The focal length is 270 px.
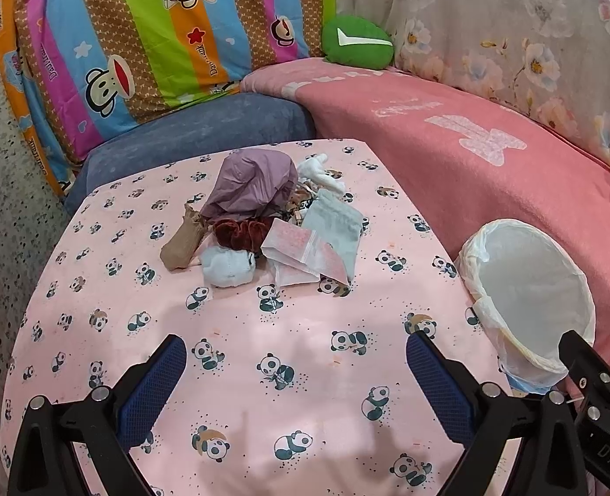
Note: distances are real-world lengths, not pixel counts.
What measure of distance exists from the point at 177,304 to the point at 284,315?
12.5 centimetres

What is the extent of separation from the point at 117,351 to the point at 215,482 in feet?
0.584

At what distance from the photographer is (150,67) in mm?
665

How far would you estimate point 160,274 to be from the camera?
30.6cm

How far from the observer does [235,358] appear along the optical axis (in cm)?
23.2

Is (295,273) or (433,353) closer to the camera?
(433,353)

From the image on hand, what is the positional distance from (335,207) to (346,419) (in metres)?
0.228

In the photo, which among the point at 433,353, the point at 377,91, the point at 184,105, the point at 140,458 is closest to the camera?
the point at 433,353

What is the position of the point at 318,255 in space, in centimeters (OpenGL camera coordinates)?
(1.3, -0.8, -26.3)

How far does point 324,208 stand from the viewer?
12.27 inches

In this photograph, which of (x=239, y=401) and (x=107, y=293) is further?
(x=107, y=293)

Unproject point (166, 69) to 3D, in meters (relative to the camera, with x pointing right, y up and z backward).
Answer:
(-0.480, 0.638, -0.708)

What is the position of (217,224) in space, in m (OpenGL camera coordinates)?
(-0.095, 0.026, -0.282)

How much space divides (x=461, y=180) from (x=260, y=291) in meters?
0.416

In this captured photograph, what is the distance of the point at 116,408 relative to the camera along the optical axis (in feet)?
0.182

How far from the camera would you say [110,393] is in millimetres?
59

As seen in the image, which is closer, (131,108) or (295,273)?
(295,273)

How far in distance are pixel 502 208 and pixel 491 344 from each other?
286mm

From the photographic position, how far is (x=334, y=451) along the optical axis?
0.171 metres

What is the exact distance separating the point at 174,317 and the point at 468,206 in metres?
0.515

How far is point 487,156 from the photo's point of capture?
41.8 centimetres

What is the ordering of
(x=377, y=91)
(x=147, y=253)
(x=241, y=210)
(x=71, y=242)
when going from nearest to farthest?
(x=241, y=210) → (x=147, y=253) → (x=71, y=242) → (x=377, y=91)

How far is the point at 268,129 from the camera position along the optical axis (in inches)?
29.30
